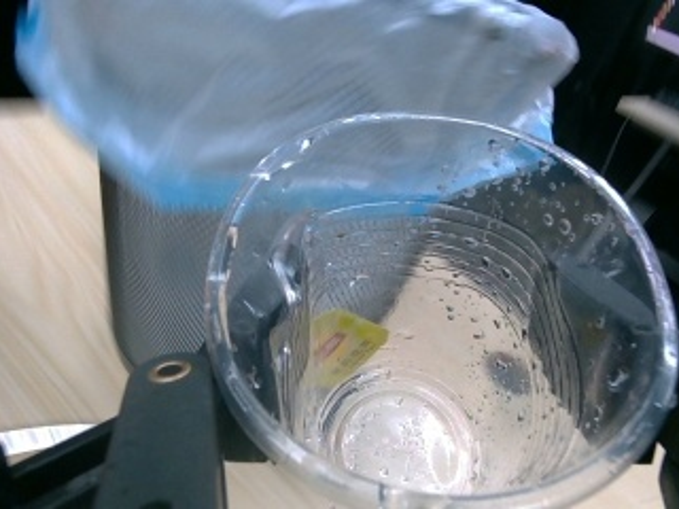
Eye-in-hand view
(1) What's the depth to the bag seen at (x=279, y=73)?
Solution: ~145 mm
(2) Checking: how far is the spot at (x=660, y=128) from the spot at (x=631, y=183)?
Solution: ~523 mm
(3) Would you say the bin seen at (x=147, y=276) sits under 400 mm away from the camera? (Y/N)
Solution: Y
